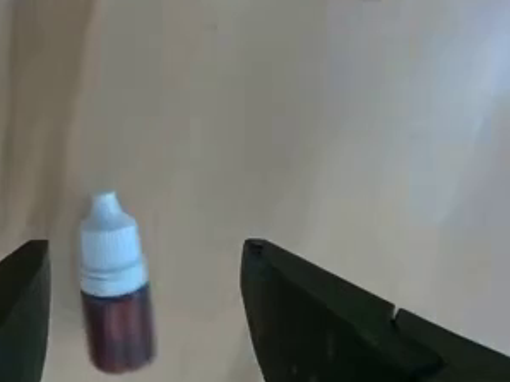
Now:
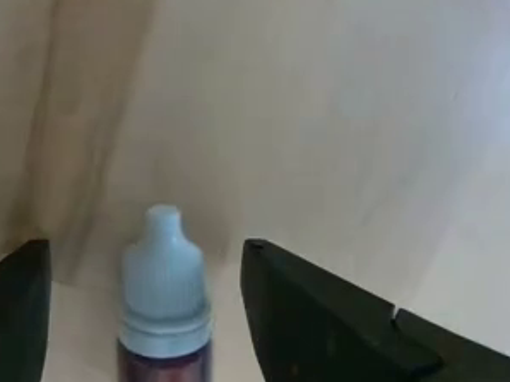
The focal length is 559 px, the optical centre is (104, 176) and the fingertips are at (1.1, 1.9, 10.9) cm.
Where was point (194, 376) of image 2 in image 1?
[134, 302]
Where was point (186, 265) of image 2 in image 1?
[122, 226]
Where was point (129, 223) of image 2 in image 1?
[80, 203]
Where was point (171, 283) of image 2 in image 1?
[116, 244]
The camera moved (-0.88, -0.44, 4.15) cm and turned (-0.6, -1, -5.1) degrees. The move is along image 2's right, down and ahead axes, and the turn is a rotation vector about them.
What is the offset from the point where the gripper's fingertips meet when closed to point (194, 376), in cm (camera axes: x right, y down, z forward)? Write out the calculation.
Match in image 1: (134, 302)
Lens distortion: small
Corrected for the turn = (134, 302) rotated by (0.6, 1, 5.1) degrees = (133, 299)
Disparity in y = 299 − 376 = -77 px
Pixels from centre = 299 − 176 = 123 px
Depth = (focal length × move down − pixels from centre × move ahead) ÷ disparity = (559 × (-0.44) − 123 × 4.15) ÷ (-77) = (-245.96 − 510.45) ÷ (-77) = -756.41 ÷ (-77) = 9.8 cm
Right of the camera = (x − centre x) × depth ÷ focal length = (194 − 104) × 9.8 ÷ 559 = 1.6 cm
Down from the camera = (y − centre y) × depth ÷ focal length = (376 − 176) × 9.8 ÷ 559 = 3.5 cm
From the fingertips = (right, down, depth) − fingertips = (1.6, 3.5, 9.8) − (1.1, 1.9, 10.9) = (0.5, 1.6, -1.1) cm
Is that point where the fingertips would close? maybe
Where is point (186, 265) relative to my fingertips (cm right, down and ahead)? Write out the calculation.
Match in image 1: (122, 226)
Lens distortion: small
Corrected for the turn = (122, 226) rotated by (0.6, 1, 5.1) degrees = (127, 222)
Disparity in x = 127 − 186 = -59 px
Pixels from centre = 127 − 104 = 23 px
Depth = (focal length × move right − pixels from centre × move ahead) ÷ disparity = (559 × (-0.88) − 23 × 4.15) ÷ (-59) = (-491.92 − 95.45) ÷ (-59) = -587.37 ÷ (-59) = 10.0 cm
Right of the camera = (x − centre x) × depth ÷ focal length = (186 − 104) × 10.0 ÷ 559 = 1.5 cm
Down from the camera = (y − centre y) × depth ÷ focal length = (265 − 176) × 10.0 ÷ 559 = 1.6 cm
From the fingertips = (right, down, depth) − fingertips = (1.5, 1.6, 10.0) − (1.1, 1.9, 10.9) = (0.4, -0.3, -0.9) cm
Is that point where the fingertips would close? yes
